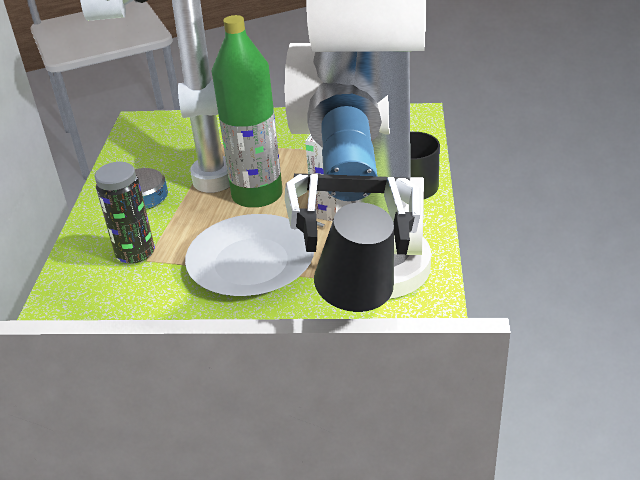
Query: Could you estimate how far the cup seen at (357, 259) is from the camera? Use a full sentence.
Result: The depth of the cup seen at (357, 259) is 2.5ft.
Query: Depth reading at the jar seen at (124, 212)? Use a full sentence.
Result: Along the camera's viewing axis, the jar seen at (124, 212) is 4.0ft out.
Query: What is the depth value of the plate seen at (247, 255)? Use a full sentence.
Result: Along the camera's viewing axis, the plate seen at (247, 255) is 4.1ft out.
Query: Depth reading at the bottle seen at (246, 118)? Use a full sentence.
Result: The camera's distance to the bottle seen at (246, 118) comes out to 4.2ft.
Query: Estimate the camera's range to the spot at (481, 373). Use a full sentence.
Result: Relative to the camera, the spot at (481, 373) sits at a depth of 2.7ft.
